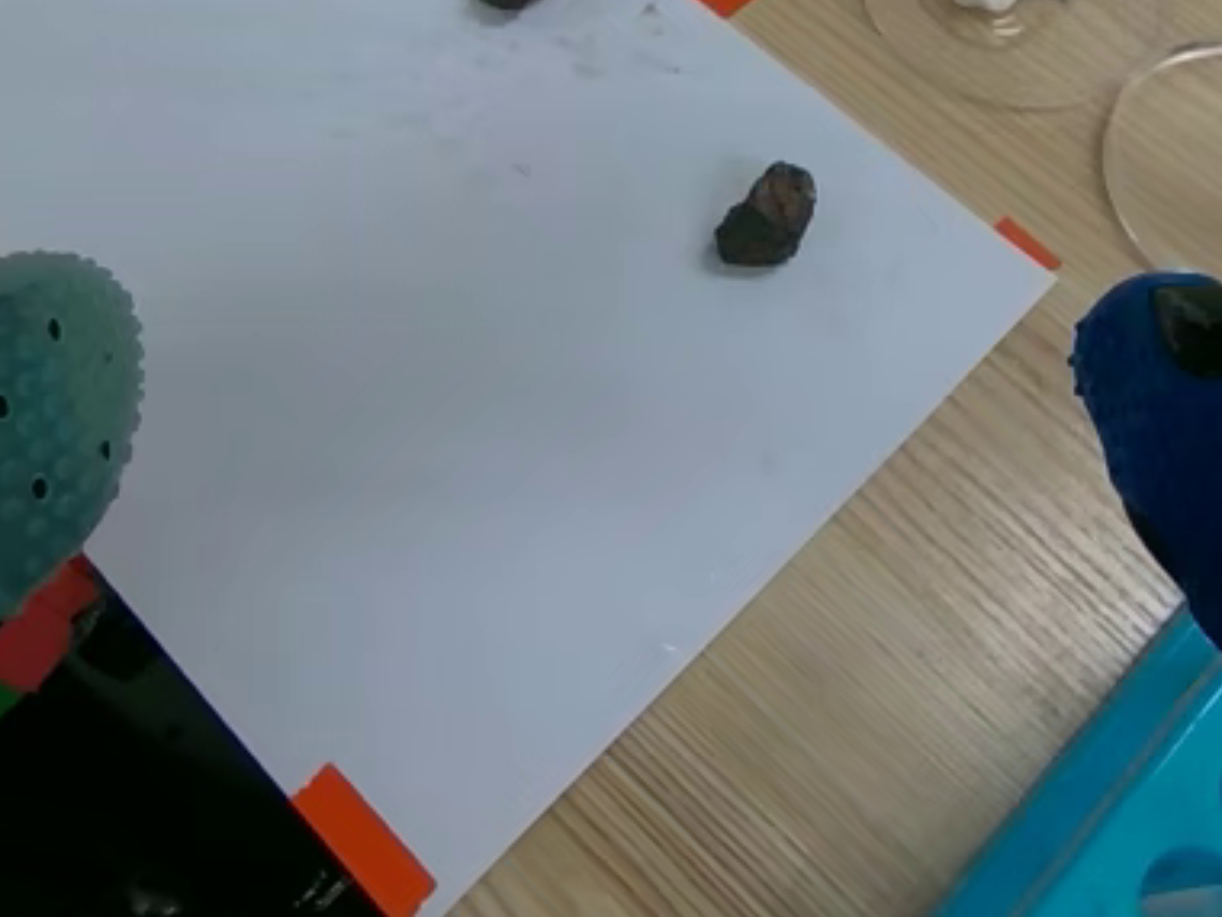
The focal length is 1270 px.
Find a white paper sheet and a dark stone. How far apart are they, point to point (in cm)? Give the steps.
White paper sheet: pixel (477, 445), depth ≈ 29.7 cm
Dark stone: pixel (763, 230), depth ≈ 31.1 cm
Offset across the image ≈ 8.5 cm
Depth offset = 31.1 − 29.7 = 1.4 cm
Total distance = √(offset across the image² + depth offset²) = √(8.5² + 1.4²) = 8.6 cm
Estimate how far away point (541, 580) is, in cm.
28.3
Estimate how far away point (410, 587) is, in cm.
28.0
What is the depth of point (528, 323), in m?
0.313
